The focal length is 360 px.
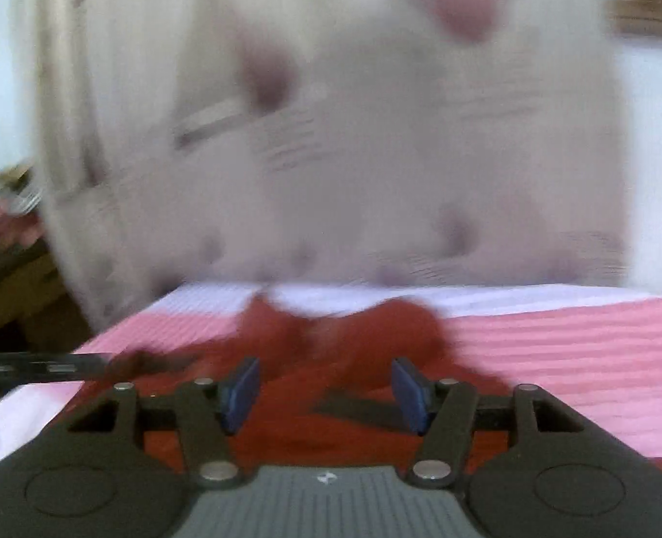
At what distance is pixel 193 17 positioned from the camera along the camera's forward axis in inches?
18.68

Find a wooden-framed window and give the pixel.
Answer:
(640,3)

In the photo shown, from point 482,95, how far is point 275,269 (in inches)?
17.16

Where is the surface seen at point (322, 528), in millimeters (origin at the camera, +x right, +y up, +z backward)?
(-1, -38, -43)

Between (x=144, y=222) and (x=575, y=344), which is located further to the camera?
(x=144, y=222)

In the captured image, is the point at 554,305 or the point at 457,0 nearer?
the point at 457,0

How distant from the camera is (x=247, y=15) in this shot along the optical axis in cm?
38.5

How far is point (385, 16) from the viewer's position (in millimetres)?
335

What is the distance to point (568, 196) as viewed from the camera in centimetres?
34.1

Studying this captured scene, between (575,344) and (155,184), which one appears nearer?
(575,344)

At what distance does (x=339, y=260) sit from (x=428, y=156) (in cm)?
21.2

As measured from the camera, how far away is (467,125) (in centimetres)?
35.5

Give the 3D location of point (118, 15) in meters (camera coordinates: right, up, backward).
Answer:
(-0.428, 0.521, -0.507)

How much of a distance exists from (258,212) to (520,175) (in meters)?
0.406

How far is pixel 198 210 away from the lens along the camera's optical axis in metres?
0.658

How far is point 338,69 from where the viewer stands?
0.394 metres

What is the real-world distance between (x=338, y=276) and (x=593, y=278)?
0.372 m

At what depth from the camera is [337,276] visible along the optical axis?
1.850 feet
